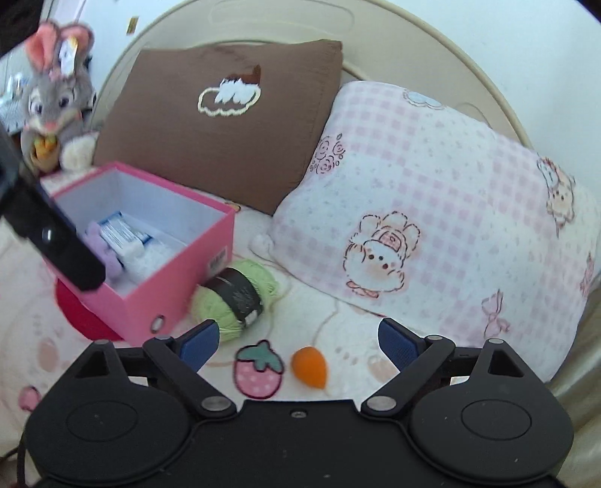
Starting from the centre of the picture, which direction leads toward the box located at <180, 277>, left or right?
Left.

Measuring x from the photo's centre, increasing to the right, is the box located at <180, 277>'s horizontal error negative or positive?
Negative.

